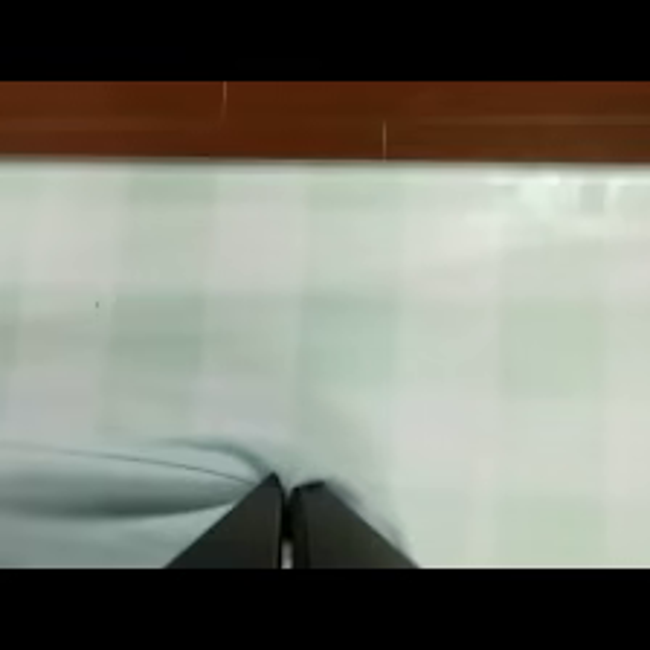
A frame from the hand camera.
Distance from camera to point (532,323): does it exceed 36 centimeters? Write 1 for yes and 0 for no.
0
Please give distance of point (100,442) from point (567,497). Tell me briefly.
The distance separating point (100,442) and point (567,497) is roughly 17.9 centimeters.
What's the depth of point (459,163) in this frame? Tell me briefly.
The camera sees point (459,163) at a depth of 27.6 centimeters.
